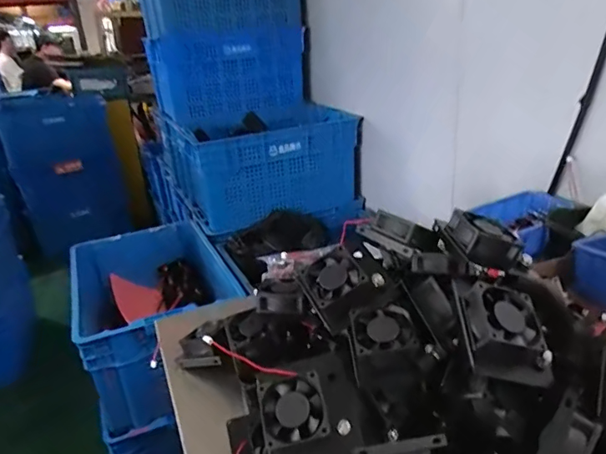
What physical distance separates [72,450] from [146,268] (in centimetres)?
57.6

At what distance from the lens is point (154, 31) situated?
1.515 metres

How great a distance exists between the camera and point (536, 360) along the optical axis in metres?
0.432

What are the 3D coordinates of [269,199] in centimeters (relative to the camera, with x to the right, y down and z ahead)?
(-11.0, -9.1, 158.5)

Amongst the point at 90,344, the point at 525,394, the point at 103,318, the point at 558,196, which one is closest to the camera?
the point at 525,394

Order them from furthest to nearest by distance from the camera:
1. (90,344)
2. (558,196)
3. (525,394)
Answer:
(90,344)
(558,196)
(525,394)

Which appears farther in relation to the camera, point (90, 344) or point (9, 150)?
point (9, 150)

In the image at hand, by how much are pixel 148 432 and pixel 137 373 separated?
170 mm

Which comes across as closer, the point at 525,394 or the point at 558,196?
the point at 525,394

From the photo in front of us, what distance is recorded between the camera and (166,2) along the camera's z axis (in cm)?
146.7

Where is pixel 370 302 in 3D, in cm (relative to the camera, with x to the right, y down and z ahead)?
(7.3, 8.2, 52.8)

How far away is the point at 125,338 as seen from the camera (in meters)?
1.133

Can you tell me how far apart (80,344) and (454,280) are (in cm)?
92.4

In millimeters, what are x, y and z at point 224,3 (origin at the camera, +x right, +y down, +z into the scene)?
(-253, -715, 1558)

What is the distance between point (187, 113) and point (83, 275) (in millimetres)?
632

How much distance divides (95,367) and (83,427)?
39.9 centimetres

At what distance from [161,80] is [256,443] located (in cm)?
149.2

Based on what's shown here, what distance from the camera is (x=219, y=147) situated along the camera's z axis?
142.5 centimetres

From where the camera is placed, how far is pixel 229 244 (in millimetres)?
1496

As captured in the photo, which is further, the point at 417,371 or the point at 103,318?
the point at 103,318

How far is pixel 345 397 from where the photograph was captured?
473 millimetres

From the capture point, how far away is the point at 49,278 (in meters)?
2.633

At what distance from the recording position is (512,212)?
99.4 cm
